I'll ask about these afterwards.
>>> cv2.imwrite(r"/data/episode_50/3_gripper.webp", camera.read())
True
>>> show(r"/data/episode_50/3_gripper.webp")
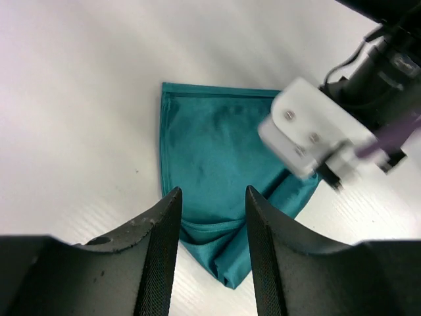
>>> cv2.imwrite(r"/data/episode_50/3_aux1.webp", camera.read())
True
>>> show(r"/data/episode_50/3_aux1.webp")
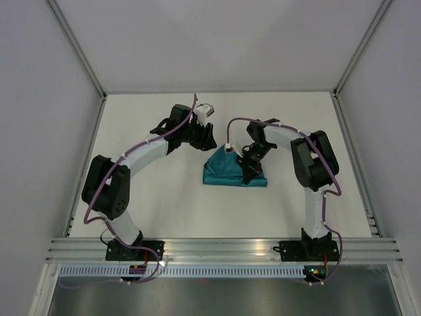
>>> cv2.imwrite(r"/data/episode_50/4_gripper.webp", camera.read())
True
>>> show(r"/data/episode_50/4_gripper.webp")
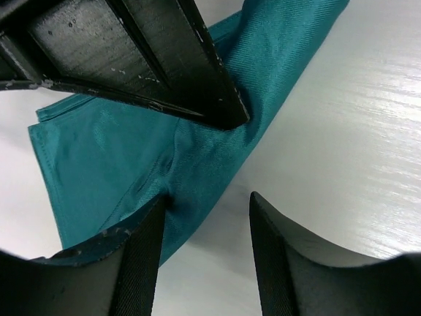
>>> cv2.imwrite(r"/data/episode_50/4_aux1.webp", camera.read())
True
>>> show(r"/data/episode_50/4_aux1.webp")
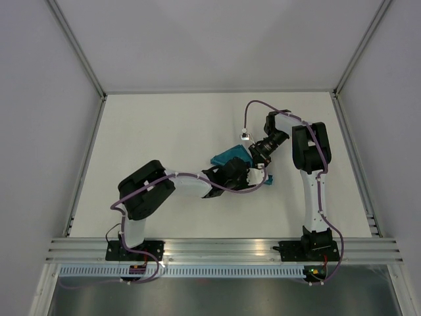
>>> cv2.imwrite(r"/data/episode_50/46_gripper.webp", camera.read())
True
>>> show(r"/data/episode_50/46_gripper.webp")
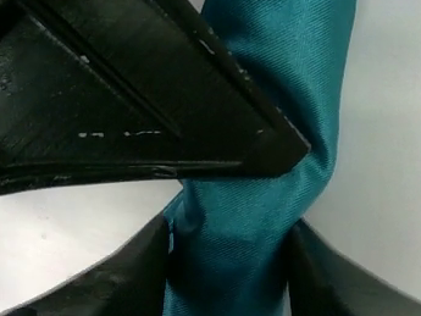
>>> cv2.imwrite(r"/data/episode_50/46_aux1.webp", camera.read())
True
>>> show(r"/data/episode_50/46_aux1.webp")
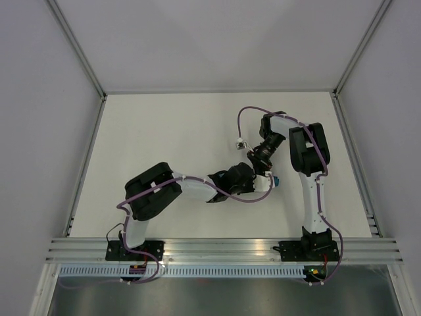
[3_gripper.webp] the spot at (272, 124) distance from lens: 15.6 centimetres
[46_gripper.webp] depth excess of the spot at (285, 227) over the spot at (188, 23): 3.0 centimetres
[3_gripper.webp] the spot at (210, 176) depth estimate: 27.3 centimetres
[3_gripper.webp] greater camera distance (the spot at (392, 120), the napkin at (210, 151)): the napkin at (210, 151)
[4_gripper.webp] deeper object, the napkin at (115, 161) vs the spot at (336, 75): the napkin at (115, 161)
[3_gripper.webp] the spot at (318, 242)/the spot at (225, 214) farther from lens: the spot at (225, 214)
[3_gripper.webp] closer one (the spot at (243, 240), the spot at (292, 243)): the spot at (292, 243)
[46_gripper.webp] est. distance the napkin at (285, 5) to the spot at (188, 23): 3.3 centimetres
